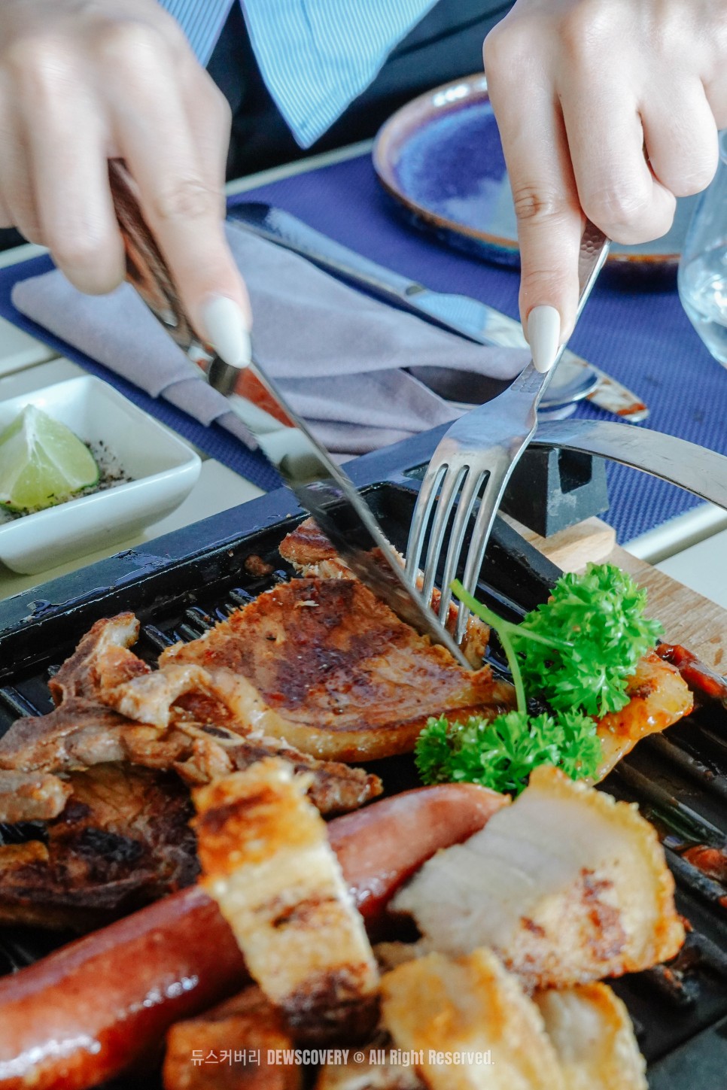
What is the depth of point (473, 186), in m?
1.00
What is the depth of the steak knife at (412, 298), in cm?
83.1
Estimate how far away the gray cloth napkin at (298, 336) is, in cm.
79.3
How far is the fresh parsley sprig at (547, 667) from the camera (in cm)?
55.7
